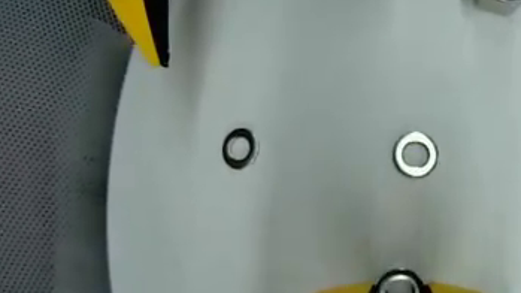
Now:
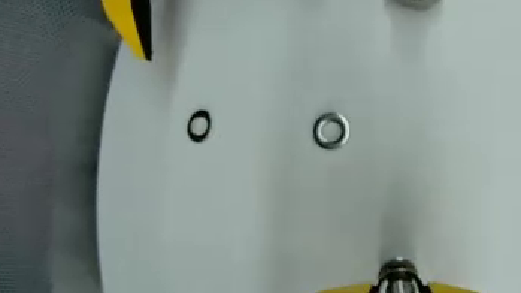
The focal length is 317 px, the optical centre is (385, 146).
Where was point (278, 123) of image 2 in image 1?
[345, 146]
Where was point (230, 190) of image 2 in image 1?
[283, 230]
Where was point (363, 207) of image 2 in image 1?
[456, 245]
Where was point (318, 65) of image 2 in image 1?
[391, 74]
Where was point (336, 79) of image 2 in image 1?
[415, 92]
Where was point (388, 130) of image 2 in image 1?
[482, 153]
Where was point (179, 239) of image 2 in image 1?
[215, 290]
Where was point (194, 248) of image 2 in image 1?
out of view
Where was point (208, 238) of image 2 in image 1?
[254, 289]
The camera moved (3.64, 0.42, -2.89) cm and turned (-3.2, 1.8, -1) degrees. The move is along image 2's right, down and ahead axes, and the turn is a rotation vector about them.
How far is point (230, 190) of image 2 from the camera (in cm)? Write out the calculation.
In image 1: (283, 230)
Lens distortion: too large to triangulate
Estimated depth ≈ 15.9 cm
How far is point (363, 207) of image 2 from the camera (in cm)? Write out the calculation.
In image 1: (456, 245)
Lens distortion: too large to triangulate
Estimated depth ≈ 15.9 cm
